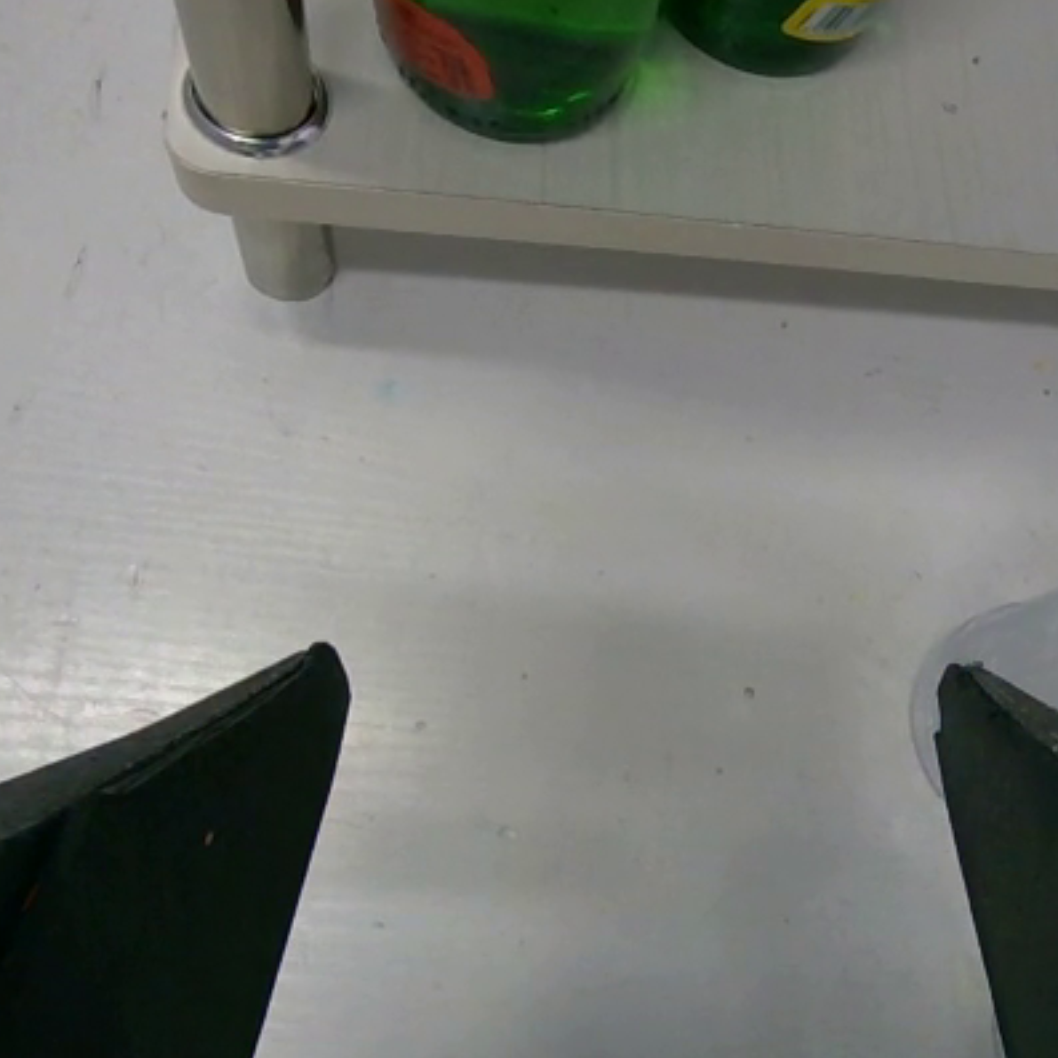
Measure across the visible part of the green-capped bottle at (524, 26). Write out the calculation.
Physical size ~ 5.9 cm
Opposite edges: (379, 26), (651, 26)
Size in pixels = 651 - 379 = 272 px
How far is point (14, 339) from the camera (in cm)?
26.9
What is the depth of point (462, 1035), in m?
0.248
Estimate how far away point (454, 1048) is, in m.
0.247
